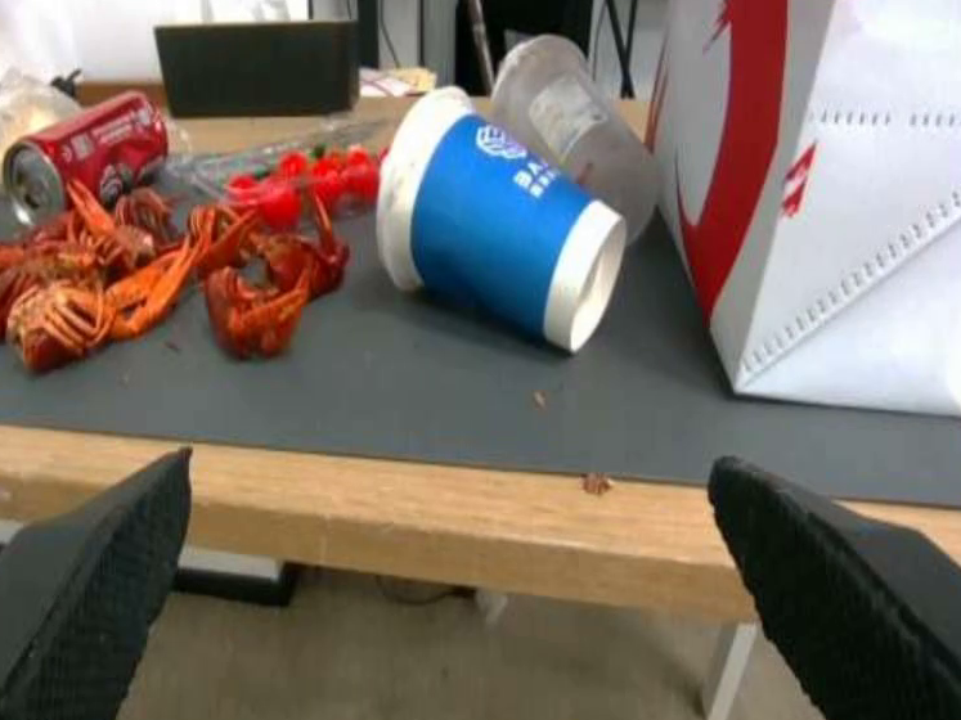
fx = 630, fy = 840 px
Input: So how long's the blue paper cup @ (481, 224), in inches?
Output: 5.2 in
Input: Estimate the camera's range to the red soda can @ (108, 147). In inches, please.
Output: 19.8 in
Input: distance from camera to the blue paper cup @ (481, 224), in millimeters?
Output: 322 mm
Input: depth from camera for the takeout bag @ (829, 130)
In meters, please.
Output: 0.244 m
